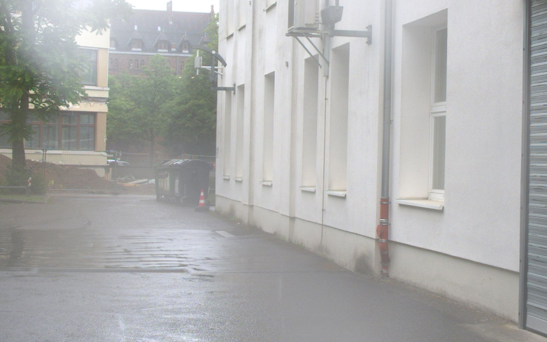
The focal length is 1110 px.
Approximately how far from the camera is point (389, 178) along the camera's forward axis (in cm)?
1498

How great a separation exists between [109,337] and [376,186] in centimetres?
653

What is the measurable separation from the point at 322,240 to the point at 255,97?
924cm

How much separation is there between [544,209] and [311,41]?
33.2 feet

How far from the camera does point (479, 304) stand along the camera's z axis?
1189cm

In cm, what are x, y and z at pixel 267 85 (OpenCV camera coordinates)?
(-14, -186, 2436)

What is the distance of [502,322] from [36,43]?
1173 inches

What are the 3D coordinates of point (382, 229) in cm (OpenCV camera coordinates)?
(147, 79, 1504)

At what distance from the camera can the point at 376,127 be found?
15.4 metres

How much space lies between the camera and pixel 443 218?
511 inches

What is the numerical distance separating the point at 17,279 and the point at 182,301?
309 cm

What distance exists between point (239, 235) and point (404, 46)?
8.61 m

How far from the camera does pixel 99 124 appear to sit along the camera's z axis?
72765 millimetres

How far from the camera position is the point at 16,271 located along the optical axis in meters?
15.4

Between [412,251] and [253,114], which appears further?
[253,114]

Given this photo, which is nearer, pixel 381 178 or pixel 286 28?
pixel 381 178

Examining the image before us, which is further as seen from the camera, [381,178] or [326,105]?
[326,105]

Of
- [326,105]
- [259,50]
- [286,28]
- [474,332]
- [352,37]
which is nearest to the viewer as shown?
[474,332]

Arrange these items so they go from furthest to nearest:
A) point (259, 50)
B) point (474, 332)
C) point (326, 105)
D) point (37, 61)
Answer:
point (37, 61) > point (259, 50) > point (326, 105) > point (474, 332)

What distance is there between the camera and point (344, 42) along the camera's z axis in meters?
17.4

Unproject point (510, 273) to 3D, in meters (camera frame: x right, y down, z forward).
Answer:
(2.36, 1.01, 11.08)

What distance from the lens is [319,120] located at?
19.6 metres

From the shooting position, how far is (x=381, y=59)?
1529 cm
